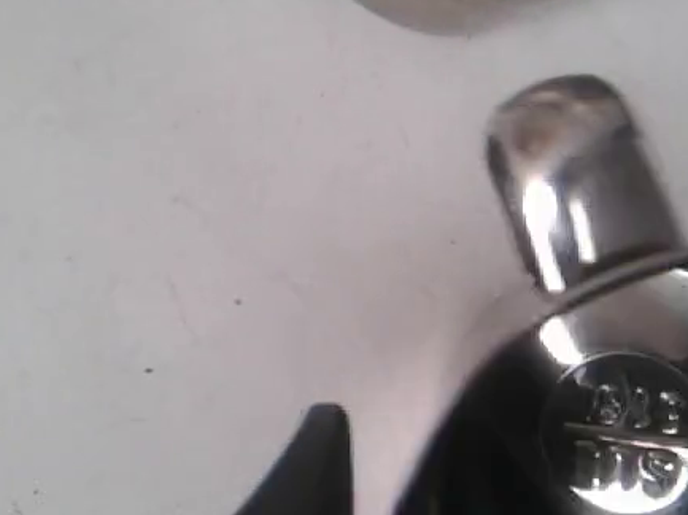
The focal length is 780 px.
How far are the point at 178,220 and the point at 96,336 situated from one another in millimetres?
26

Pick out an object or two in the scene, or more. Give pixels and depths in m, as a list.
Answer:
- steel mug (644, 433): 0.149 m

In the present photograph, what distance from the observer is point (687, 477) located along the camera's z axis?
0.484 feet

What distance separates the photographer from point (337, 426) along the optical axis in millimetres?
107

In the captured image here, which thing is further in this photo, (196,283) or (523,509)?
(196,283)

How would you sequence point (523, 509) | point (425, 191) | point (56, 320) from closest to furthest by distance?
point (523, 509)
point (56, 320)
point (425, 191)

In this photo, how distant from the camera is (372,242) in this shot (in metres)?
0.166

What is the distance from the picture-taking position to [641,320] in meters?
0.150

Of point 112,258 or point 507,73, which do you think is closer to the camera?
point 112,258

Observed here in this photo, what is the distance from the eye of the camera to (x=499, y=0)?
182 millimetres

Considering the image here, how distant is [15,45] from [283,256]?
0.061 metres

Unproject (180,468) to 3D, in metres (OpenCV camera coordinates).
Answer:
(-0.031, 0.040, 0.151)

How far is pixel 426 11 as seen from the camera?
0.572 feet

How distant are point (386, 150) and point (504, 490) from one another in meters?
0.094

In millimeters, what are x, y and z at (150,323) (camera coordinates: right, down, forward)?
(-36, 12, 150)

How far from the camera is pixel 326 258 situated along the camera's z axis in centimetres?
16.2

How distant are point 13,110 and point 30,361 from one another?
0.045 metres

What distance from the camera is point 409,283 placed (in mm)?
169
